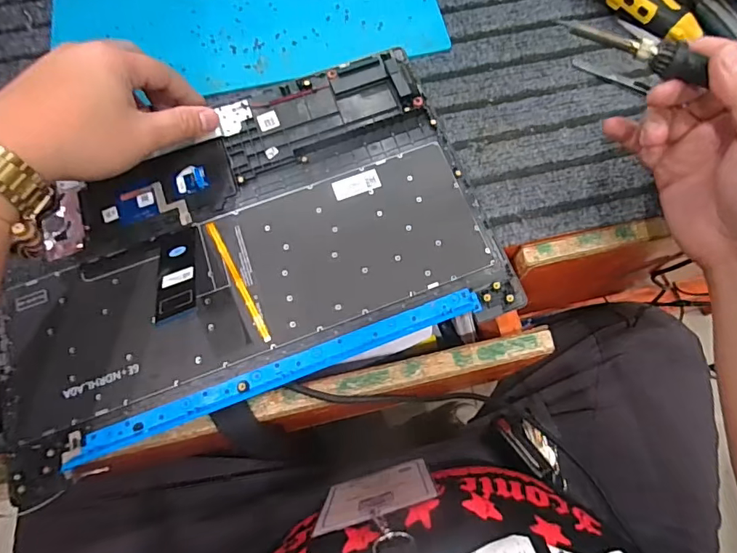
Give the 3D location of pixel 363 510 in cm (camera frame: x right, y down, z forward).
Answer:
(-0.3, 17.4, 38.1)

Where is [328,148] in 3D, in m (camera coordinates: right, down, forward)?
(-0.032, -0.104, 0.383)

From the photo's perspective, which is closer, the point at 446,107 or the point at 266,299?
the point at 266,299

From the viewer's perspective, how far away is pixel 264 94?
0.406 meters

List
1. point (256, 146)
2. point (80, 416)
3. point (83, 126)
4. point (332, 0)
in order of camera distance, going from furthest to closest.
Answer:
point (332, 0) > point (256, 146) > point (80, 416) > point (83, 126)

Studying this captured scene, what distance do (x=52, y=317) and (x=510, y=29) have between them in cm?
43.7

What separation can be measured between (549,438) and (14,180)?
465 millimetres

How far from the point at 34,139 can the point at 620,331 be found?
53.1 centimetres

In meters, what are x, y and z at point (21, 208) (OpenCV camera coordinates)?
(-0.190, -0.039, 0.275)

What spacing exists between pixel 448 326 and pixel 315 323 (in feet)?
0.418

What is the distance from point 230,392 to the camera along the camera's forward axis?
0.337m

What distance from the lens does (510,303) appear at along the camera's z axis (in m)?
0.337

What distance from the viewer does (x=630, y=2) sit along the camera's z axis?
38.5 centimetres

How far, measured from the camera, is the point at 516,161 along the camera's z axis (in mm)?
373

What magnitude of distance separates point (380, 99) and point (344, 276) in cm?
15.5

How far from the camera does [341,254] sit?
35.7 centimetres

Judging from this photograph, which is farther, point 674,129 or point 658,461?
point 658,461

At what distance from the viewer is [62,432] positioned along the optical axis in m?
0.339

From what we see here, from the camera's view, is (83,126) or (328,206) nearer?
(83,126)

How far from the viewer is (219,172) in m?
0.384

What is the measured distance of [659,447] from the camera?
0.446 meters

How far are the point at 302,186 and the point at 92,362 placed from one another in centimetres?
18.9

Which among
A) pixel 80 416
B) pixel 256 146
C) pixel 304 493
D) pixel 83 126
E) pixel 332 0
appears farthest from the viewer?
pixel 304 493
